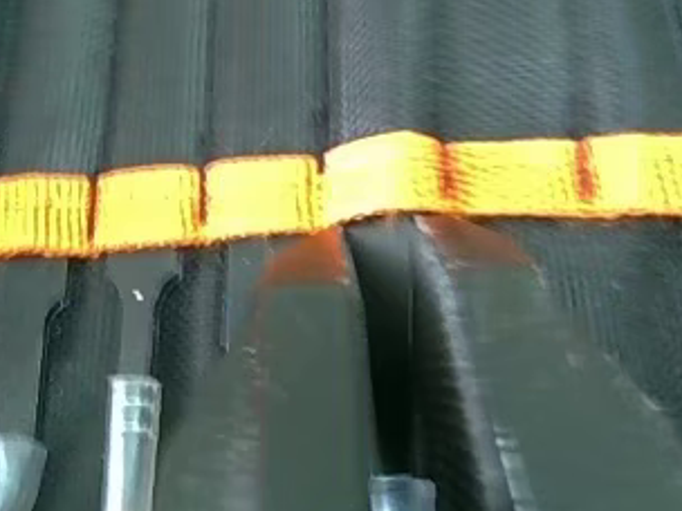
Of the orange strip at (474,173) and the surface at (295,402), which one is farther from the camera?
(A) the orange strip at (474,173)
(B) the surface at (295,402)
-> A
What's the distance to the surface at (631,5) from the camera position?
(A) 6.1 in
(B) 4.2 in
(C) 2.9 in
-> B
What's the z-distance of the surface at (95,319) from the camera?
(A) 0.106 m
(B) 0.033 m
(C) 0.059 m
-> A
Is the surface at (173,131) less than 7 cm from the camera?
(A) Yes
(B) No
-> B
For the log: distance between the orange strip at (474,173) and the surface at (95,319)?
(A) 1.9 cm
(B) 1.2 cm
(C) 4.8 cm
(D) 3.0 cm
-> C
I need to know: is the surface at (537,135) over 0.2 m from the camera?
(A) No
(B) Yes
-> A
